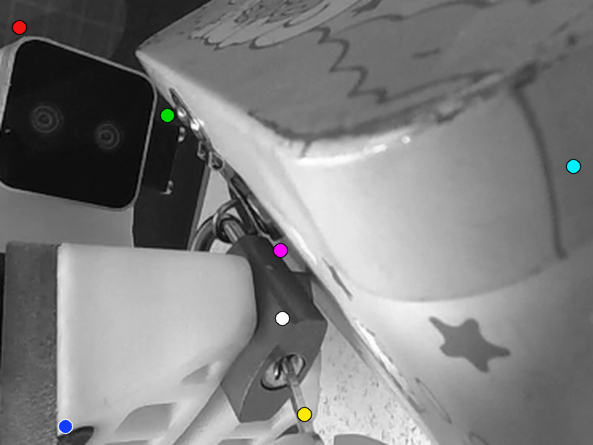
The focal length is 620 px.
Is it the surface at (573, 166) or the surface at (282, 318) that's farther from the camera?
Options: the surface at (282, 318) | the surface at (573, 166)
the surface at (282, 318)
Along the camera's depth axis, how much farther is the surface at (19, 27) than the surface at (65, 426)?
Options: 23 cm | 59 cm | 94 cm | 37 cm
59 cm
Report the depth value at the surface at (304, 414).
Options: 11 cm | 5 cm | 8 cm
11 cm
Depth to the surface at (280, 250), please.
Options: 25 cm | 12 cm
12 cm
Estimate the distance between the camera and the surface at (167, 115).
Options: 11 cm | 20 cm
20 cm
